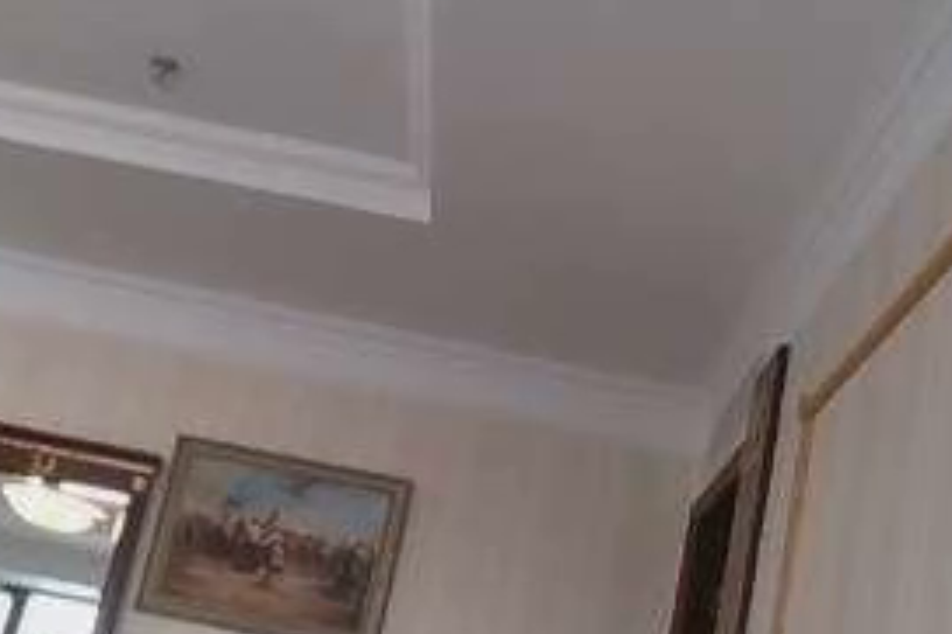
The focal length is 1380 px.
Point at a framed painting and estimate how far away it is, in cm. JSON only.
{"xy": [278, 544], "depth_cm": 443.8}
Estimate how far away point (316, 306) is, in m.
4.511
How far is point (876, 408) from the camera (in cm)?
249.7
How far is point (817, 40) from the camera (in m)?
2.641
